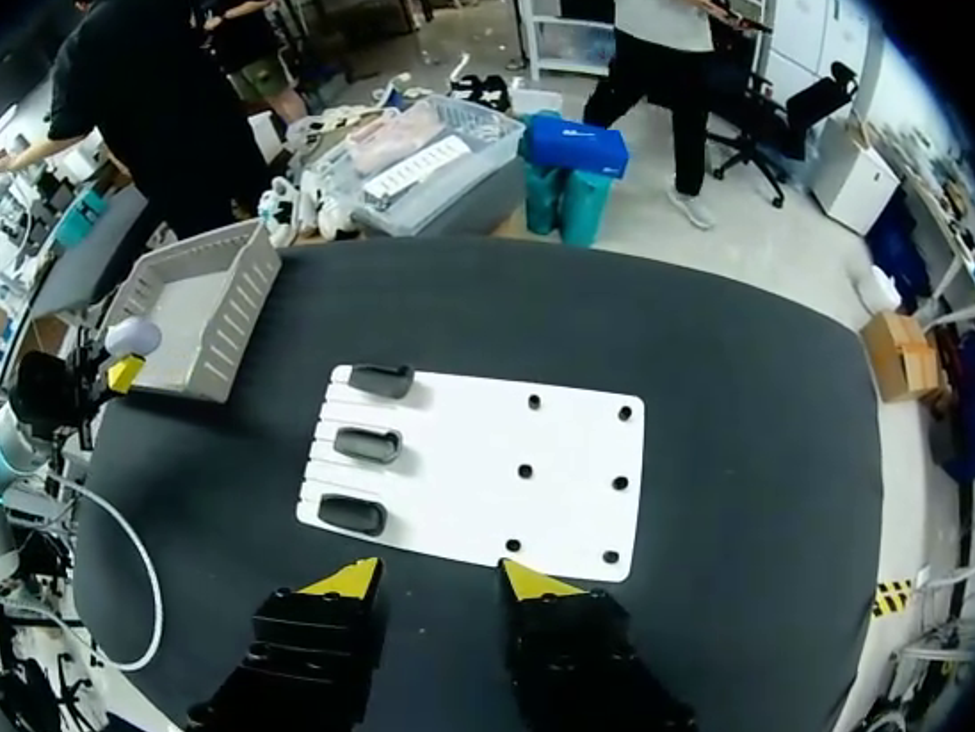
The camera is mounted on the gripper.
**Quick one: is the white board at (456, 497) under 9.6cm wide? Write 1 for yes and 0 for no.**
0

